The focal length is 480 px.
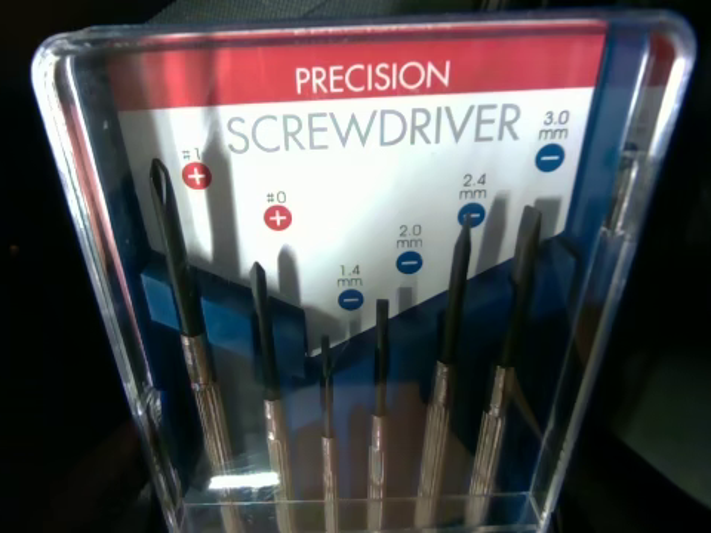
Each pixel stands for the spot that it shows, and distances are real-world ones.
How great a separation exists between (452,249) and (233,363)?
0.04 metres

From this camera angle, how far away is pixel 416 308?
6.8 cm

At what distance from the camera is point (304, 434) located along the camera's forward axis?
76 mm

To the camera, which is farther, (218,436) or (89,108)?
(218,436)

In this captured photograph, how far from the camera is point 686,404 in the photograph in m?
0.13

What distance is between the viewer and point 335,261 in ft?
0.21

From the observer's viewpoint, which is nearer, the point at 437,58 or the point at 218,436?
the point at 437,58

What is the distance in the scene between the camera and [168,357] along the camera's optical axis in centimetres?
6.9

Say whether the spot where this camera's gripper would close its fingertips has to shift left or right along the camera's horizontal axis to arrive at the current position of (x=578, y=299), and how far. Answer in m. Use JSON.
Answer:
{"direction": "right", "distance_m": 0.037}

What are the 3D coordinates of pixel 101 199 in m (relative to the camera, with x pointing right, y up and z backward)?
(-0.031, 0.008, -0.056)

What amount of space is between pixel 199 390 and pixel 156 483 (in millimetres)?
15

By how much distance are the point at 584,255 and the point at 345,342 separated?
0.03 meters

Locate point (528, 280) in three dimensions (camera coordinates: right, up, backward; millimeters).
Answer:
(23, -2, -65)

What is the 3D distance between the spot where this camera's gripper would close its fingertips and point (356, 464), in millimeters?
17

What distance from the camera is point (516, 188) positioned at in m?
0.06

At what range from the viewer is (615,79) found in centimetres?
5.6

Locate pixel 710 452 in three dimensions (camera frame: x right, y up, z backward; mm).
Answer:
(91, -48, -130)

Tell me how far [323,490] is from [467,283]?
0.04m

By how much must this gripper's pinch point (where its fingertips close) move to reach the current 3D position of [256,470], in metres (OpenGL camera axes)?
(-0.010, 0.001, 0.016)

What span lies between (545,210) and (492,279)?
11mm

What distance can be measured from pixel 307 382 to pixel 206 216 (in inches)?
1.15

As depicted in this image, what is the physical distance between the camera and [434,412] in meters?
0.07

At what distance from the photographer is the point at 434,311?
6.8cm
